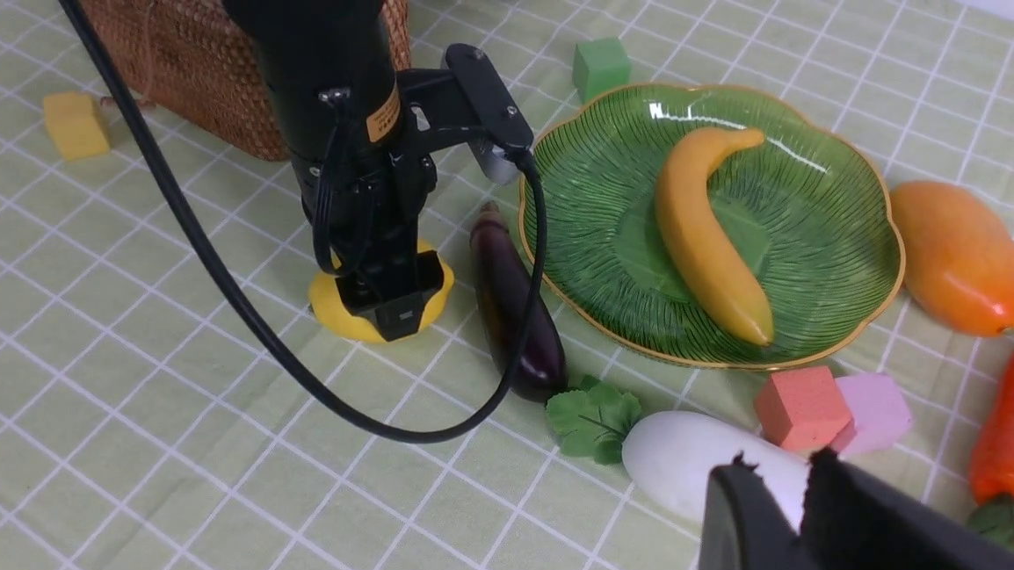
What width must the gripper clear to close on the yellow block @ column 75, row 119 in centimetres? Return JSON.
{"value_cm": 4.0}

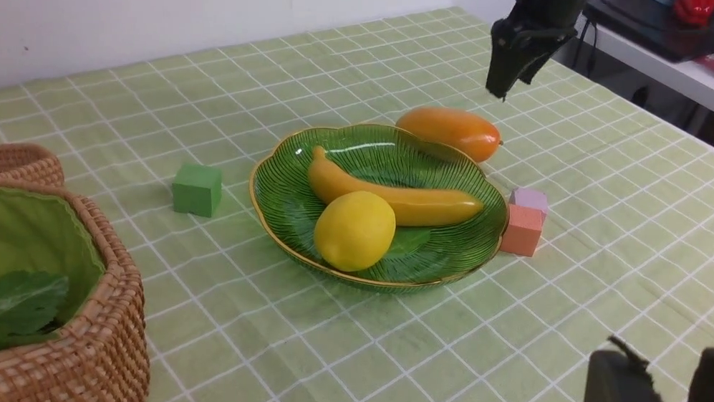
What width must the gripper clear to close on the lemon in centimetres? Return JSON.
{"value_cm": 6.6}

